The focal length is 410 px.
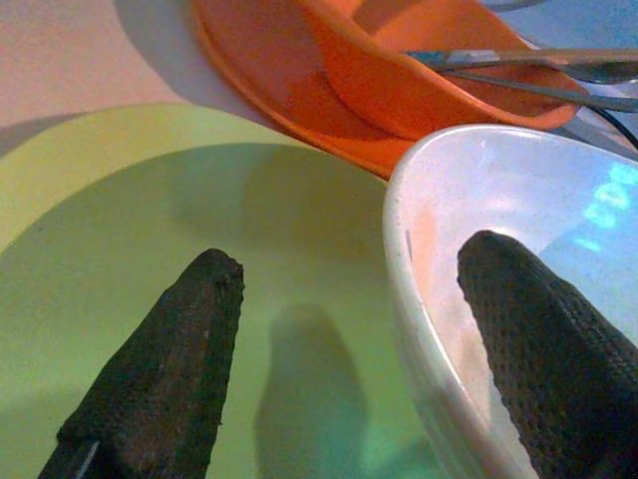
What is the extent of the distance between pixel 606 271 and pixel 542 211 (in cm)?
3.6

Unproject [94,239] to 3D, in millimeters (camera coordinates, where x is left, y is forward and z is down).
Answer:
(70, 125, -2)

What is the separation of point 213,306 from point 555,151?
0.442ft

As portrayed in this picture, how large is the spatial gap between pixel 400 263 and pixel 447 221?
0.055 m

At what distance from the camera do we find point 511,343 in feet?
0.258

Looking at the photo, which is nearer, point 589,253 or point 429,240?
point 429,240

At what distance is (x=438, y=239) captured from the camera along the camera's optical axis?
0.133 m

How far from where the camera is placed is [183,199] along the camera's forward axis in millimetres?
145

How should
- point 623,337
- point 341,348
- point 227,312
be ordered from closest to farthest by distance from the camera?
point 623,337, point 227,312, point 341,348

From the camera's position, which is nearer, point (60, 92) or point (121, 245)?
point (121, 245)

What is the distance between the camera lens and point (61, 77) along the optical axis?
0.170 metres

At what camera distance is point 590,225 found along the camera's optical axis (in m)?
0.159

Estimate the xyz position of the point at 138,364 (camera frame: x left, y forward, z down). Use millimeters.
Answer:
(28, 62, 18)

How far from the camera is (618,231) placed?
0.520ft

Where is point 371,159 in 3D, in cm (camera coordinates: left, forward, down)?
(-2.4, 19.5, -4.1)

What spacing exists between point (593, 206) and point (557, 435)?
0.404 feet

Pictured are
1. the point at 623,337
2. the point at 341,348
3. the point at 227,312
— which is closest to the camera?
the point at 623,337

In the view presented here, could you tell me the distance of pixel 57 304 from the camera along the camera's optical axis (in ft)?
0.365

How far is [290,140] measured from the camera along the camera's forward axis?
0.183 m

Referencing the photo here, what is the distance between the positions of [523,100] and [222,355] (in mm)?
227

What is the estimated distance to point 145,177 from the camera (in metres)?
0.145

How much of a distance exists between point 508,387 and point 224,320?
57 millimetres

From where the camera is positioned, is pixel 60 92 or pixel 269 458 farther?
pixel 60 92
